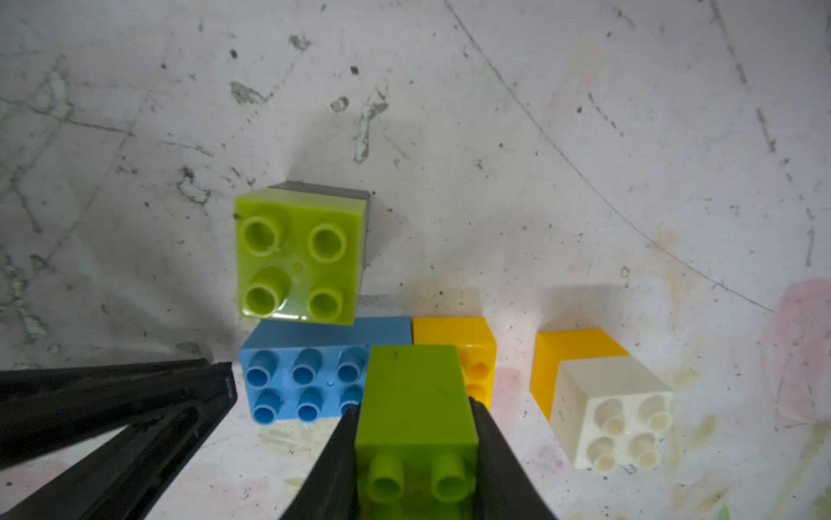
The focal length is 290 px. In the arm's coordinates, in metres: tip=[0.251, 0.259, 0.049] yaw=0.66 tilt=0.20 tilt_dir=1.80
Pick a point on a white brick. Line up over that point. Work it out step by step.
White brick: at (616, 405)
Spot straight below the gripper: (413, 423)
Gap right in the image ≈ 0.069 m
Gap up in the image ≈ 0.003 m
Image right, in the arm's axes = (cos(yaw), sin(yaw)) = (cos(0.66), sin(0.66)) = (0.790, 0.613)
Image up, in the arm's axes = (-sin(yaw), cos(yaw)) = (-0.613, 0.790)
Move = gap right * image right + gap up * image up = 0.069 * (0.790, 0.613) + 0.003 * (-0.613, 0.790) = (0.053, 0.045) m
New position = tip + move = (0.251, 0.259) + (0.053, 0.045) = (0.304, 0.304) m
Distance to move = sqrt(0.053^2 + 0.045^2) = 0.070 m
Lined up before the move (within 0.02 m)? 0.070 >= 0.02, so no
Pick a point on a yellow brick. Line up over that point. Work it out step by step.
Yellow brick: at (449, 335)
Spot straight below the gripper: (413, 423)
Gap right in the image ≈ 0.017 m
Gap up in the image ≈ 0.014 m
Image right, in the arm's axes = (cos(yaw), sin(yaw)) = (cos(0.66), sin(0.66)) = (0.790, 0.613)
Image up, in the arm's axes = (-sin(yaw), cos(yaw)) = (-0.613, 0.790)
Move = gap right * image right + gap up * image up = 0.017 * (0.790, 0.613) + 0.014 * (-0.613, 0.790) = (0.005, 0.021) m
New position = tip + move = (0.251, 0.259) + (0.005, 0.021) = (0.256, 0.280) m
Distance to move = sqrt(0.005^2 + 0.021^2) = 0.022 m
Lined up before the move (within 0.02 m)? 0.022 >= 0.02, so no
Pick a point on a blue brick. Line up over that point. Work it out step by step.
Blue brick: at (315, 333)
Spot straight below the gripper: (413, 423)
Gap right in the image ≈ -0.036 m
Gap up in the image ≈ 0.019 m
Image right, in the arm's axes = (cos(yaw), sin(yaw)) = (cos(0.66), sin(0.66)) = (0.790, 0.613)
Image up, in the arm's axes = (-sin(yaw), cos(yaw)) = (-0.613, 0.790)
Move = gap right * image right + gap up * image up = -0.036 * (0.790, 0.613) + 0.019 * (-0.613, 0.790) = (-0.040, -0.007) m
New position = tip + move = (0.251, 0.259) + (-0.040, -0.007) = (0.211, 0.252) m
Distance to move = sqrt((-0.040)^2 + (-0.007)^2) = 0.041 m
Lined up before the move (within 0.02 m)? 0.041 >= 0.02, so no
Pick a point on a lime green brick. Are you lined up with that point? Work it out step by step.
Lime green brick: at (416, 437)
Spot straight below the gripper: (413, 423)
Gap right in the image ≈ 0.000 m
Gap up in the image ≈ 0.008 m (measured in the arm's xy plane; from this camera angle, the point appears below the landing spot)
Image right, in the arm's axes = (cos(yaw), sin(yaw)) = (cos(0.66), sin(0.66)) = (0.790, 0.613)
Image up, in the arm's axes = (-sin(yaw), cos(yaw)) = (-0.613, 0.790)
Move = gap right * image right + gap up * image up = 0.000 * (0.790, 0.613) + 0.008 * (-0.613, 0.790) = (-0.005, 0.006) m
New position = tip + move = (0.251, 0.259) + (-0.005, 0.006) = (0.246, 0.265) m
Distance to move = sqrt((-0.005)^2 + 0.006^2) = 0.008 m
Lined up (within 0.02 m)? 0.008 < 0.02, so yes
